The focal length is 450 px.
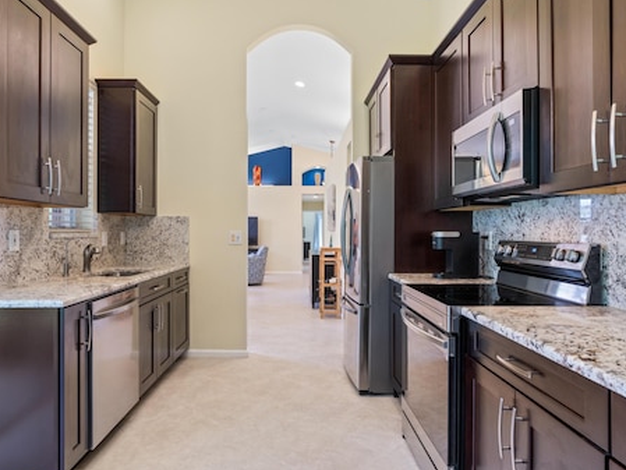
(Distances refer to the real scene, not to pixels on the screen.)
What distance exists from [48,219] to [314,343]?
2790 mm

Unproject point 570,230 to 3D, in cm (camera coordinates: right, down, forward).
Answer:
(116, -2, 207)

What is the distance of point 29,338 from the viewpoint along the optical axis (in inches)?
76.1

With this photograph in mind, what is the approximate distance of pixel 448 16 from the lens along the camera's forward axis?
143 inches

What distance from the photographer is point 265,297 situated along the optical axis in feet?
26.1

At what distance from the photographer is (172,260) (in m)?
4.07

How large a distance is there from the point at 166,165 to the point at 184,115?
49 cm

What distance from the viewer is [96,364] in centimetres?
226

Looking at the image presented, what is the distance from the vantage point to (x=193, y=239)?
4.10 metres

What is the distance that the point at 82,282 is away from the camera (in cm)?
264

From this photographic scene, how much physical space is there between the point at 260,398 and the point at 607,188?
245 centimetres

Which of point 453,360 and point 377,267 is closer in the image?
point 453,360

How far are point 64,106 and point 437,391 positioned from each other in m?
2.35

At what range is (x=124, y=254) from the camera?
402 cm

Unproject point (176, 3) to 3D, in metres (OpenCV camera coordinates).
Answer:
(-1.25, -2.11, 4.07)

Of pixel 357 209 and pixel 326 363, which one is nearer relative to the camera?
pixel 357 209

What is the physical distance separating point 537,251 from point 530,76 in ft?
2.68

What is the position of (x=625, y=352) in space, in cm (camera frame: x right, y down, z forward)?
(74, 28, 110)

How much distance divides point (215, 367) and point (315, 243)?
40.1 feet

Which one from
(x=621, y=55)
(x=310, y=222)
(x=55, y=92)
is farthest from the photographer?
(x=310, y=222)

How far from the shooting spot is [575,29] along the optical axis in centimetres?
153

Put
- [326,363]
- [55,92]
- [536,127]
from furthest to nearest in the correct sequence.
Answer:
[326,363] → [55,92] → [536,127]

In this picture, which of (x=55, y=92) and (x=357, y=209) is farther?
(x=357, y=209)
